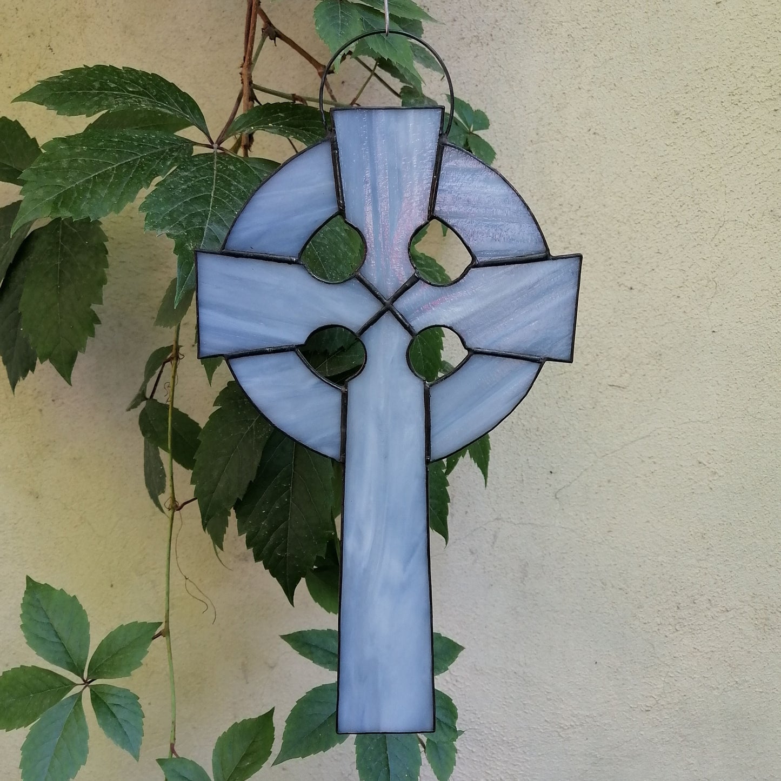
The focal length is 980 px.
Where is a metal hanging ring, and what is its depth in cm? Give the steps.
Position in the image: (389, 33)
Edge pixels: (329, 62), (449, 73)
Size in the image = √((449 − 329)² + (73 − 62)²) = 121 px
True size ≈ 5.8 cm
Distance = focal length × true size ÷ size in the image = 980 × 5.8 ÷ 121 = 47.0 cm
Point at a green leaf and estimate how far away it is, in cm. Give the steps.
Position in the image: (112, 93)
Edge pixels: (14, 99), (197, 104)
Size in the image = √((197 − 14)² + (104 − 99)²) = 183 px
True size ≈ 10.0 cm
Distance = focal length × true size ÷ size in the image = 980 × 10.0 ÷ 183 = 53.6 cm
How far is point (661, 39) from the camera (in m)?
0.70
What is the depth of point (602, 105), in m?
0.71
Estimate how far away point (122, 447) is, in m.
0.71
